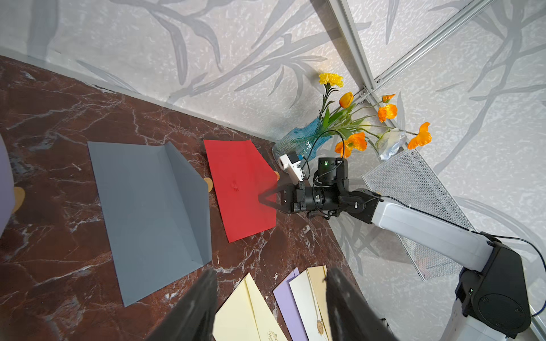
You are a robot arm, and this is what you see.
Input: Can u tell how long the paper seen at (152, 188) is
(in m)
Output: 0.219
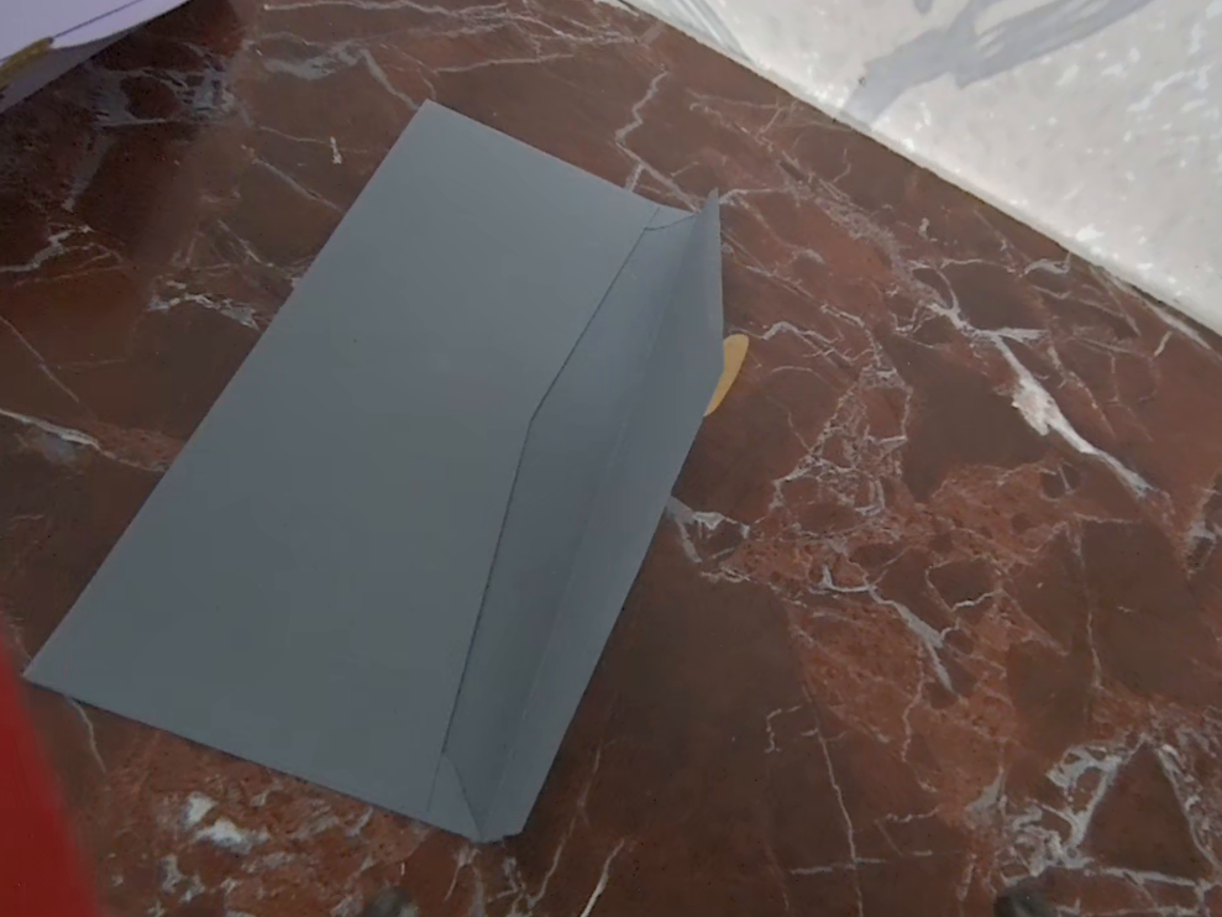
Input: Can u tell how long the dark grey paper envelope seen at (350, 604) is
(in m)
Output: 0.215
